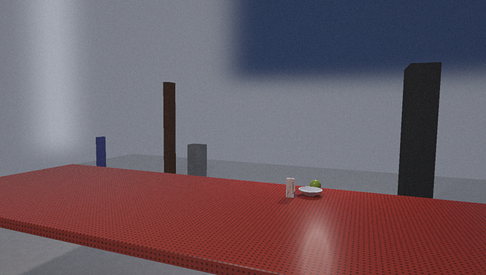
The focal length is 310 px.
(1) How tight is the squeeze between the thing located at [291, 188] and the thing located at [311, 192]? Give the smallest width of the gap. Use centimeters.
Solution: 2.3
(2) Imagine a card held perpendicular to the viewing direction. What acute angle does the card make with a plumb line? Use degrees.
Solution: 5
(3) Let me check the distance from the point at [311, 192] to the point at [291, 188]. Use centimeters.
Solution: 7.1
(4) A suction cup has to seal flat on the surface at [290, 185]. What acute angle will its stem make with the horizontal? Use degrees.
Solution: 0
